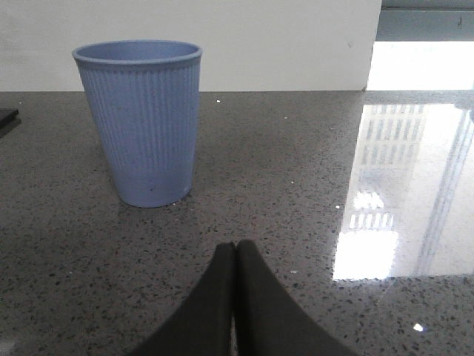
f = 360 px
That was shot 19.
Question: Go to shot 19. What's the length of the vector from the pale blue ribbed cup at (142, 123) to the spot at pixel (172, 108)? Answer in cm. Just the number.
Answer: 2.1

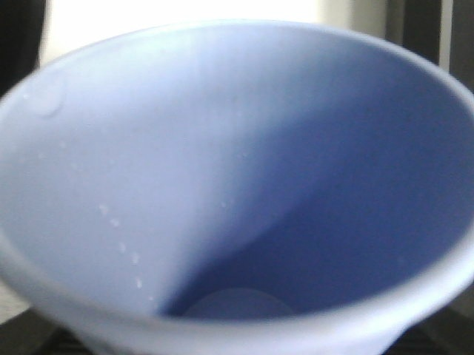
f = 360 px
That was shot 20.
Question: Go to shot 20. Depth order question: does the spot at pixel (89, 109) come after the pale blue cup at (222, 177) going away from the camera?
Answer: no

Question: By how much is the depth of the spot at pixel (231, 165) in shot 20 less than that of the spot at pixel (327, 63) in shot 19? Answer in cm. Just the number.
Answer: 41.1

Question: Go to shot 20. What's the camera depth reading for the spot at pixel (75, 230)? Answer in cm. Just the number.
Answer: 8.4

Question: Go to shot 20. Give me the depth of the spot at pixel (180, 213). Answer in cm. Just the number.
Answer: 11.9

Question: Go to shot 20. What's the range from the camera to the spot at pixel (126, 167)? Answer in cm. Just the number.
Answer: 10.1

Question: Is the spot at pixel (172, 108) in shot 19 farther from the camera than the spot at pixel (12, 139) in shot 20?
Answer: yes

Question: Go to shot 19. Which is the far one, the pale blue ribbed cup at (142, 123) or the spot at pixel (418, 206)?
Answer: spot at pixel (418, 206)

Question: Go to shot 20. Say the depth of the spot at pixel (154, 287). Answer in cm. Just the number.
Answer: 11.6

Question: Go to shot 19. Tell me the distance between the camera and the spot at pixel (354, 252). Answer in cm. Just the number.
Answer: 22.7

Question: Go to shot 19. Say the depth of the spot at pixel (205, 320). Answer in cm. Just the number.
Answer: 6.7

